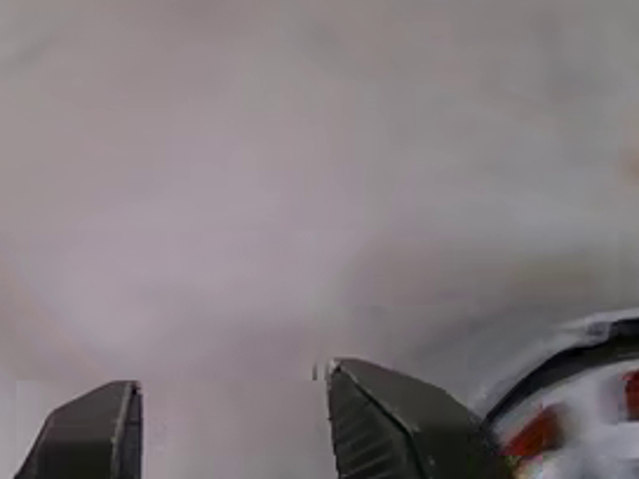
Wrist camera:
<question>What's the distance to the spot at pixel x=478, y=81 from the camera position?</question>
<answer>About 16.4 cm.</answer>
<question>Camera distance of the spot at pixel x=167, y=313?</question>
<answer>About 13.8 cm.</answer>
<question>Is the camera more than 29 cm away from the spot at pixel x=527, y=135?</question>
<answer>No.</answer>
